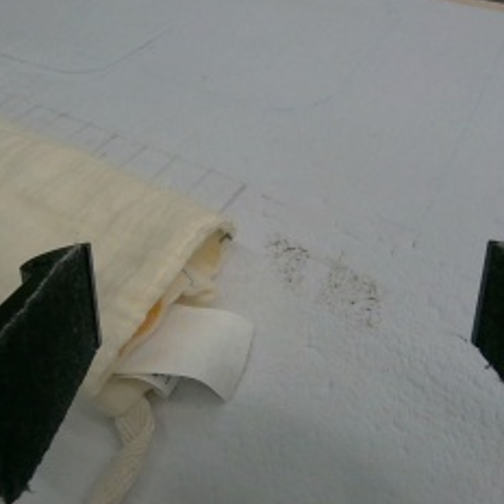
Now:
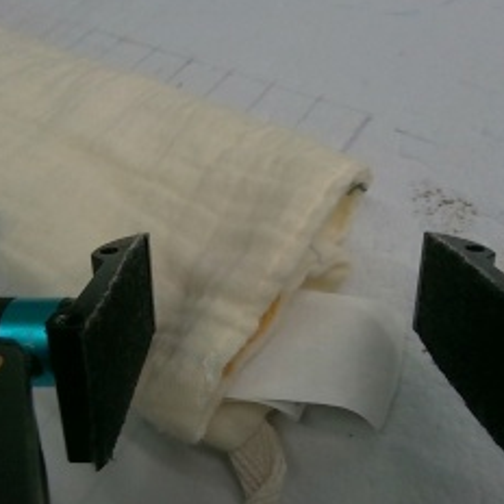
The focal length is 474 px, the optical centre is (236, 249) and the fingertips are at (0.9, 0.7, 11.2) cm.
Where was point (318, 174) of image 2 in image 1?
[193, 220]
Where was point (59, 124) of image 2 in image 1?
[8, 181]
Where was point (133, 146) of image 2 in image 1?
[63, 198]
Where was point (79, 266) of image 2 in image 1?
[10, 276]
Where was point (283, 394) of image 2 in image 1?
[158, 370]
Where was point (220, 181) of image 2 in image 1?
[124, 222]
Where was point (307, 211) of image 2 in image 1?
[183, 243]
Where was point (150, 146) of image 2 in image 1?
[76, 198]
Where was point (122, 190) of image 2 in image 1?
[51, 226]
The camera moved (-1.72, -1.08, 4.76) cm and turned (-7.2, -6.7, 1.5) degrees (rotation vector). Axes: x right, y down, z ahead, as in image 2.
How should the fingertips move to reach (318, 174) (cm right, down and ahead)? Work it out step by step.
Match in image 1: (193, 220)
Lens distortion: small
Without the rotation = (193, 220) rotated by (7.2, 6.7, -1.5) degrees = (247, 160)
Disparity in x = 247 - 318 = -71 px
Pixels from centre = 247 - 236 = 11 px
Depth = (focal length * move right - pixels from centre * move ahead) / disparity = (474 * (-1.72) - 11 * 4.76) / (-71) = (-815.28 - 52.36) / (-71) = -867.64 / (-71) = 12.2 cm
Right of the camera = (x - centre x) * depth / focal length = (318 - 236) * 12.2 / 474 = 2.1 cm
Down from the camera = (y - centre y) * depth / focal length = (174 - 249) * 12.2 / 474 = -1.9 cm
From the fingertips = (right, down, depth) - fingertips = (2.1, -1.9, 12.2) - (0.9, 0.7, 11.2) = (1.2, -2.6, 1.0) cm
Is that point where the fingertips would close? no
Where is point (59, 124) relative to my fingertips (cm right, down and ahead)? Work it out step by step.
Match in image 1: (8, 181)
Lens distortion: small
Without the rotation = (8, 181) rotated by (7.2, 6.7, -1.5) degrees = (66, 129)
Disparity in x = 66 - 59 = 7 px, too small to triangulate
Estimated depth: about 13.6 cm
Right of the camera = (x - centre x) * depth / focal length = (59 - 236) * 13.6 / 474 = -5.1 cm
Down from the camera = (y - centre y) * depth / focal length = (124 - 249) * 13.6 / 474 = -3.6 cm
From the fingertips = (right, down, depth) - fingertips = (-5.1, -3.6, 13.6) - (0.9, 0.7, 11.2) = (-6.0, -4.3, 2.4) cm
Is that point where the fingertips would close? no
